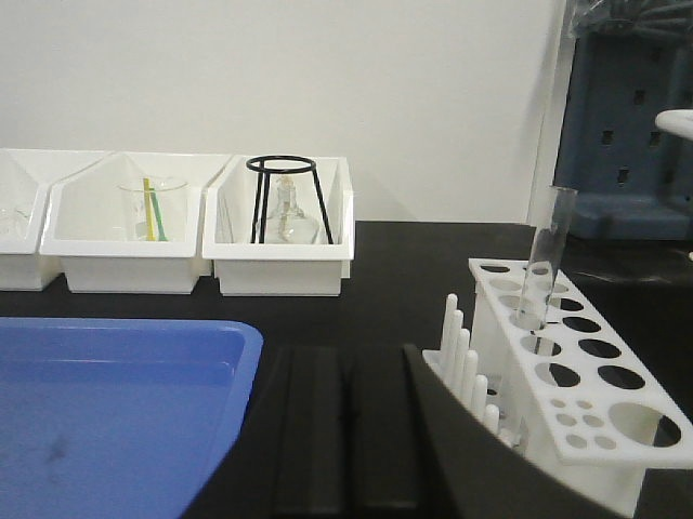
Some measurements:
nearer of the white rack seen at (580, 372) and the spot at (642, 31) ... white rack seen at (580, 372)
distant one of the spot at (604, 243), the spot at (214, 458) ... spot at (604, 243)
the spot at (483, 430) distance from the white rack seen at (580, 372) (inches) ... 9.7
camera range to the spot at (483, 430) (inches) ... 3.2
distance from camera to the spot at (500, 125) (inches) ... 31.1
